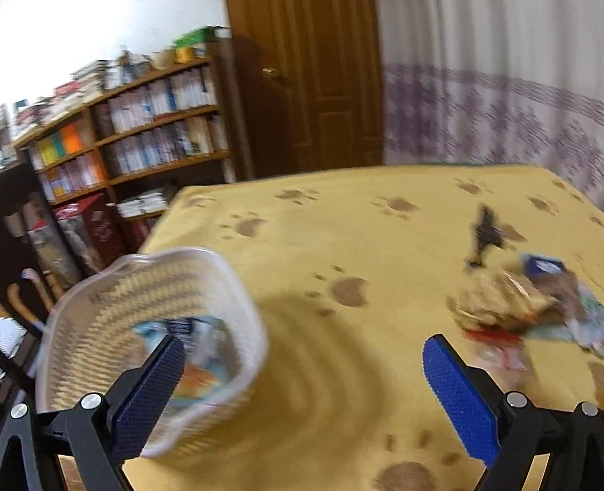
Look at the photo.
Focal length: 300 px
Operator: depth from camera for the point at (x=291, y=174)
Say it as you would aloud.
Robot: One thousand seven hundred seventy-nine millimetres
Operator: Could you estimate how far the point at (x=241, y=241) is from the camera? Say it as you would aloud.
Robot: Three hundred seventy-six millimetres
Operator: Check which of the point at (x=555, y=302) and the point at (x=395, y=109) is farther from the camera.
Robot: The point at (x=395, y=109)
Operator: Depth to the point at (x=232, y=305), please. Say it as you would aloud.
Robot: Two hundred twenty-six millimetres
